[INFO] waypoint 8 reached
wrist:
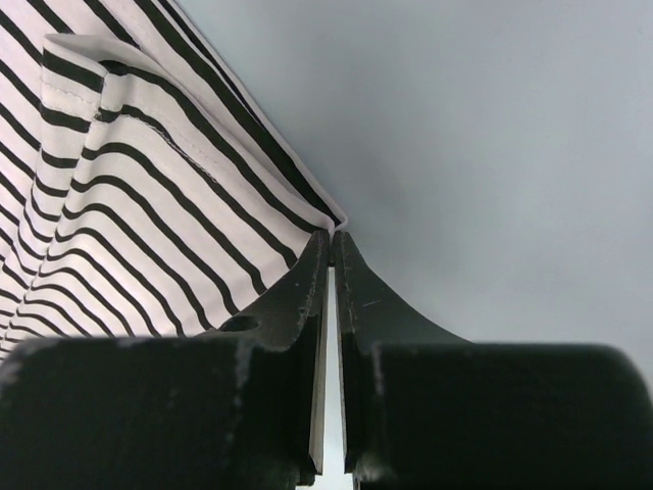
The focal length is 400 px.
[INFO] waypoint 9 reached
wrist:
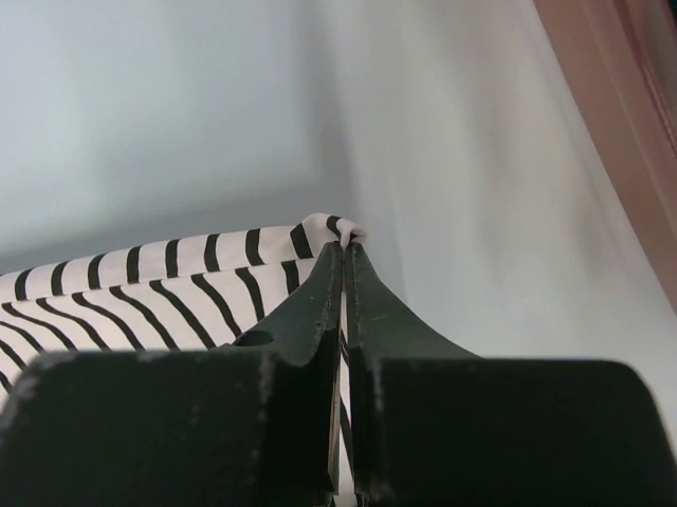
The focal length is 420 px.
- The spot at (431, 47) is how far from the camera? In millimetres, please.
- about 204 millimeters
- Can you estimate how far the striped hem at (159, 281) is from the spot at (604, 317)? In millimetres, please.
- about 255 millimeters
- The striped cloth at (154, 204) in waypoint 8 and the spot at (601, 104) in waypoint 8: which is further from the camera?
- the striped cloth at (154, 204) in waypoint 8
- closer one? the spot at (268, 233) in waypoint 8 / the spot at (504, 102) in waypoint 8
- the spot at (504, 102) in waypoint 8
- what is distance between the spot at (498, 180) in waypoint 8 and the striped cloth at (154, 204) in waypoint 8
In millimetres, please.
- about 166 millimeters
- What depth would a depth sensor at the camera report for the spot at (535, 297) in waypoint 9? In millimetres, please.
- about 210 millimeters
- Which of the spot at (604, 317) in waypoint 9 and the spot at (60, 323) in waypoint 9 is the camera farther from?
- the spot at (60, 323) in waypoint 9
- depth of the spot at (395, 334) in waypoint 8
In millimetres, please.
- about 70 millimeters
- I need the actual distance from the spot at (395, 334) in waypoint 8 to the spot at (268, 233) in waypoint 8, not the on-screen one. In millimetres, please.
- about 114 millimeters
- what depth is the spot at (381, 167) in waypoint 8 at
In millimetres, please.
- about 157 millimeters
